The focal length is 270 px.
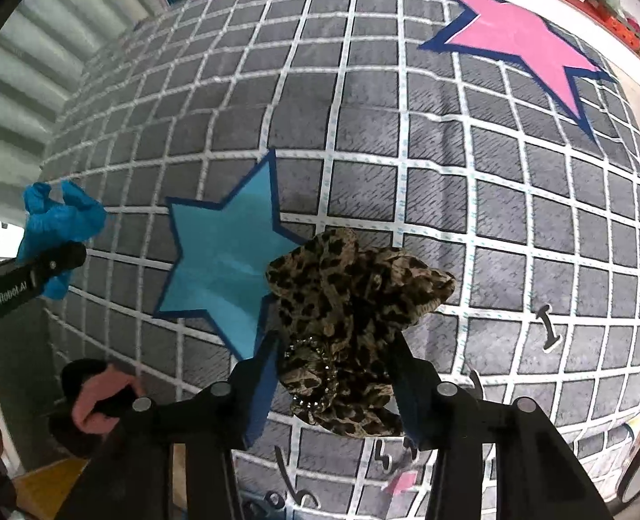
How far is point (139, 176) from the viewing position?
0.18 meters

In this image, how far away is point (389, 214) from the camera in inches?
5.68

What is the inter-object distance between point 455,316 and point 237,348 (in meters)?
0.12

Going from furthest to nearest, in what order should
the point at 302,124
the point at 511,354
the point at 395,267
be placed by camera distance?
the point at 302,124 → the point at 511,354 → the point at 395,267

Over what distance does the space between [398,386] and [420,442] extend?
0.03m

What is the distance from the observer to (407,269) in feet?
0.33

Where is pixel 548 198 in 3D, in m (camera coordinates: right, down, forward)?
(0.146, -0.041, 0.127)

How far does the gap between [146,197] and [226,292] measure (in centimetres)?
10.4

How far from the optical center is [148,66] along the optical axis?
20.0cm

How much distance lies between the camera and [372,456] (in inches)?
5.12

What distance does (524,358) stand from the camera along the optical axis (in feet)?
0.40

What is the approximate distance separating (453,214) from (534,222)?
57mm

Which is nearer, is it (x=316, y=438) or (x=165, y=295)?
(x=316, y=438)

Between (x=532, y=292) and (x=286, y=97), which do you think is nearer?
(x=532, y=292)

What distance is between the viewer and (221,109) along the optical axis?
172 millimetres

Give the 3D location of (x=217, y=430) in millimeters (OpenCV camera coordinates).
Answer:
(-27, 44, 57)

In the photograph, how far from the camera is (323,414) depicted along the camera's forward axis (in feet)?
0.33

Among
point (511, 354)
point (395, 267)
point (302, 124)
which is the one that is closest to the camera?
point (395, 267)

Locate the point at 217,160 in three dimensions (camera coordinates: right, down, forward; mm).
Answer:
(-69, -67, 167)

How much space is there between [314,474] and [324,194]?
0.566ft

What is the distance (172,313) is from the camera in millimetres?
161

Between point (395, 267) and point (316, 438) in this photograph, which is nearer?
point (395, 267)

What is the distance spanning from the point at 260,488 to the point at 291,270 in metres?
0.16
